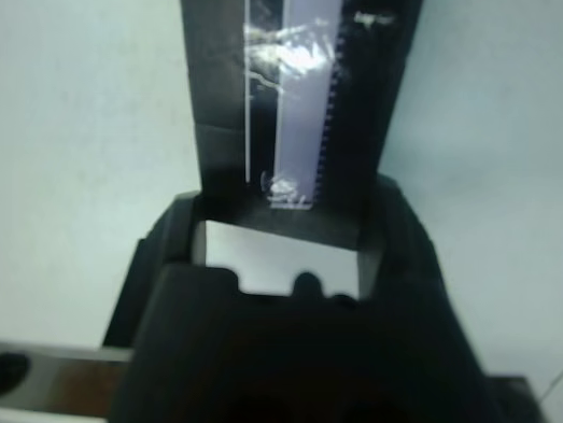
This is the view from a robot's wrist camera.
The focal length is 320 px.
The actual distance between the lid located at (300,62) and the spot at pixel (435,219) is close to nine centimetres.
Along the optical axis, the spot at pixel (435,219) is offset behind the lid located at (300,62) by six centimetres.
Checking the spot at pixel (136,208) against the spot at pixel (191,2), the one with less depth is the spot at pixel (191,2).
As the crow flies, the spot at pixel (191,2) to the spot at pixel (488,229) is fourteen centimetres.
In camera coordinates, the spot at pixel (245,170) has a depth of ten centimetres.
Checking the spot at pixel (262,169) against the spot at pixel (554,324), the one with less depth is the spot at pixel (262,169).
The camera's distance to the spot at pixel (488,229) comes out to fourteen centimetres.
